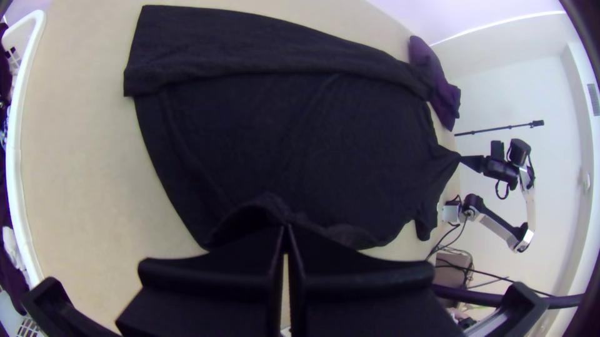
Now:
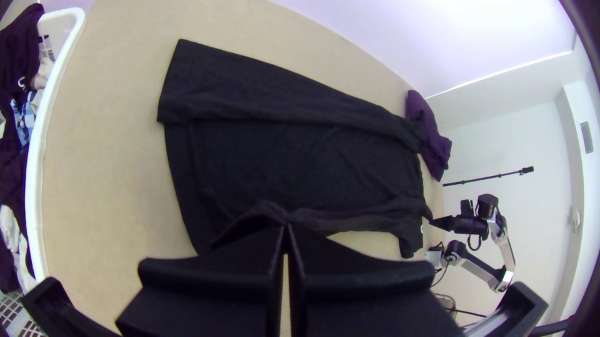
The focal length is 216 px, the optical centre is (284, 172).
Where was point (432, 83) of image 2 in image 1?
[434, 28]
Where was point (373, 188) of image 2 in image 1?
[384, 139]
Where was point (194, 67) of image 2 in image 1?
[162, 30]
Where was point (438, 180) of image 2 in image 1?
[450, 129]
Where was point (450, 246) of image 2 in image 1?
[467, 200]
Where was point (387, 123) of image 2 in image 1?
[392, 68]
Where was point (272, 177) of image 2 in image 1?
[267, 137]
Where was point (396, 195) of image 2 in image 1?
[408, 146]
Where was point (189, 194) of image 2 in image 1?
[170, 171]
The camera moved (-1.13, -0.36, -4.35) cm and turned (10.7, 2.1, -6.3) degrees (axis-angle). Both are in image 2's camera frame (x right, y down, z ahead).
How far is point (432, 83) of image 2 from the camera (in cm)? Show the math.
In image 1: (434, 28)
Lens distortion: too large to triangulate
Depth by eye ≈ 89.4 cm
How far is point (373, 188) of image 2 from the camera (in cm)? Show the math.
In image 1: (384, 139)
Lens distortion: too large to triangulate
Depth by eye ≈ 43.7 cm
